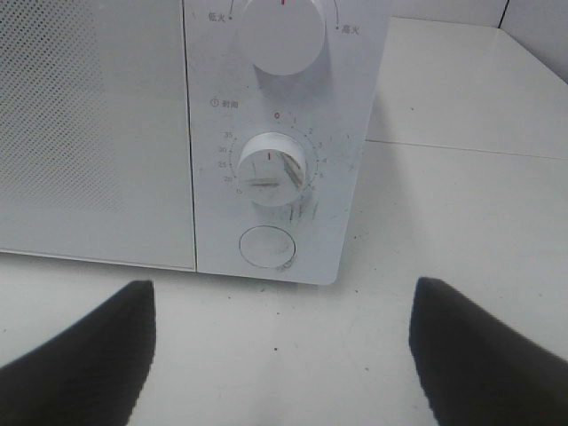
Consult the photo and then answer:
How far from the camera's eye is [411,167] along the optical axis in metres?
0.473

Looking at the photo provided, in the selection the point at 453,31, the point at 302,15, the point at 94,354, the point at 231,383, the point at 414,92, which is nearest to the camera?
the point at 94,354

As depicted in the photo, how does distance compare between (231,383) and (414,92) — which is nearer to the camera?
(231,383)

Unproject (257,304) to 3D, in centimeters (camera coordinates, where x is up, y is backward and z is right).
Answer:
(-7.4, -30.3, -1.8)

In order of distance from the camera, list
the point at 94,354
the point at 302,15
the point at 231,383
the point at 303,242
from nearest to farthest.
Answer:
the point at 94,354 → the point at 302,15 → the point at 231,383 → the point at 303,242

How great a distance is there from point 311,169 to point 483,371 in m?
0.170

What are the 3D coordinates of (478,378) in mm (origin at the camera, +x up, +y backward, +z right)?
(-35, -87, 38)

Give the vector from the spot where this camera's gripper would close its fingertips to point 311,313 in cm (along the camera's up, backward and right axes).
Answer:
(-4.8, -18.0, 1.9)

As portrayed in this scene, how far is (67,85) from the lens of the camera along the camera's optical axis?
0.760 ft

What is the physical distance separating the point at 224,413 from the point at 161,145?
14.9 cm

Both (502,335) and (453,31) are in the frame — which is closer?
(502,335)

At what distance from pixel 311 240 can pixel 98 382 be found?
0.198 meters

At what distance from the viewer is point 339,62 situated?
21.2cm

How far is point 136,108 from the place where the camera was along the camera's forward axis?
0.772ft

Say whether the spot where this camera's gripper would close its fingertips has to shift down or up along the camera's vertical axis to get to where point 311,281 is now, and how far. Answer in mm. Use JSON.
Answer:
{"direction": "down", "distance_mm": 26}

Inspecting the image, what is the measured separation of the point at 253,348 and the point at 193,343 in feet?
0.121

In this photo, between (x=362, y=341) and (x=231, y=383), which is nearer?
(x=231, y=383)

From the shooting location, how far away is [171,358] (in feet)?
0.870

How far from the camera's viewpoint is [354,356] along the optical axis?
0.903 feet

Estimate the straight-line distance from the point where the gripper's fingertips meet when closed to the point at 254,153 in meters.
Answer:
0.118

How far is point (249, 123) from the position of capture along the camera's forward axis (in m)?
0.234

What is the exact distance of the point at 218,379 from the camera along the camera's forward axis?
0.840 feet

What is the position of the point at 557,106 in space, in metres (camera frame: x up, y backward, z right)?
(0.130, -0.645, 0.395)

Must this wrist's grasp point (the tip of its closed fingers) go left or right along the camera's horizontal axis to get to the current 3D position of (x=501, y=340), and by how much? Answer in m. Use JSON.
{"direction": "right", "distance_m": 0.042}

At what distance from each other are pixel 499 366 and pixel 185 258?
239 mm

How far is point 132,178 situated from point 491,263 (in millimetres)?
278

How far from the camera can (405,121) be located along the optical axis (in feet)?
1.859
